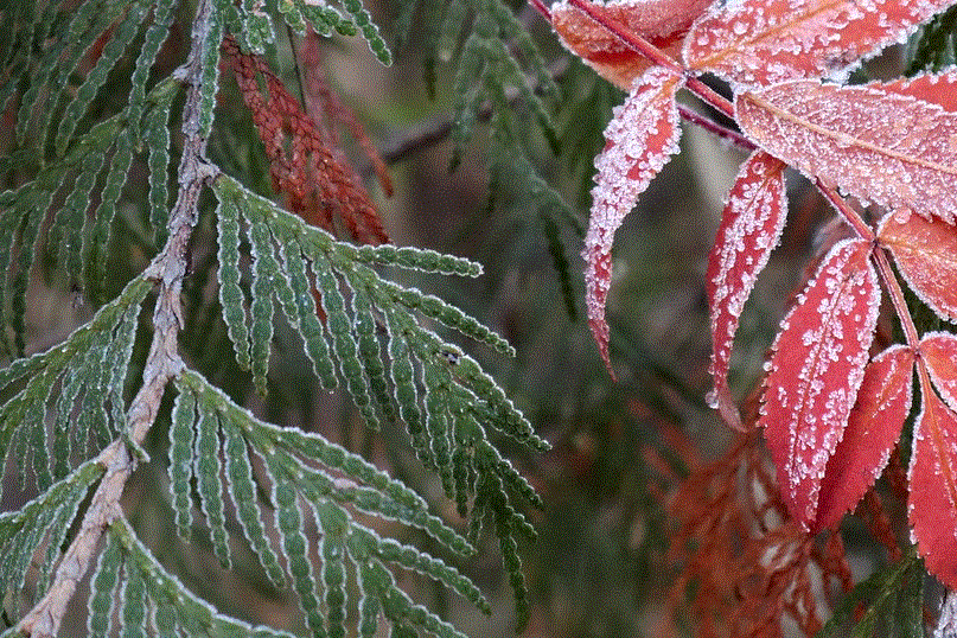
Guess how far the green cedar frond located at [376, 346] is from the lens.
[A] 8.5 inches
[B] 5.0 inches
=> [A] 8.5 inches
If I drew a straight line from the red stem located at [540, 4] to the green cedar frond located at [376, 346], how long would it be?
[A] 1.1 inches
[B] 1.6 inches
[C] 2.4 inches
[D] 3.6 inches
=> [C] 2.4 inches
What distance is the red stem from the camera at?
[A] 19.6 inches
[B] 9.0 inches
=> [B] 9.0 inches
